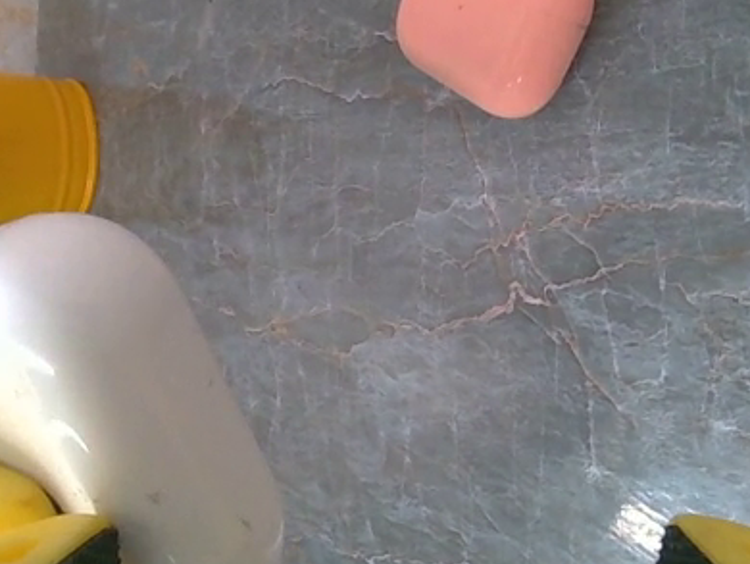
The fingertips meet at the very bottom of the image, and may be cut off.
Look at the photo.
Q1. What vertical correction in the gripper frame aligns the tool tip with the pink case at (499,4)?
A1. Up 0.049 m.

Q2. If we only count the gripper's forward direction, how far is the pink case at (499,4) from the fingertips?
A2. 0.133 m.

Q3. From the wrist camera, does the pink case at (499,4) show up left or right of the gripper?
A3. Right.

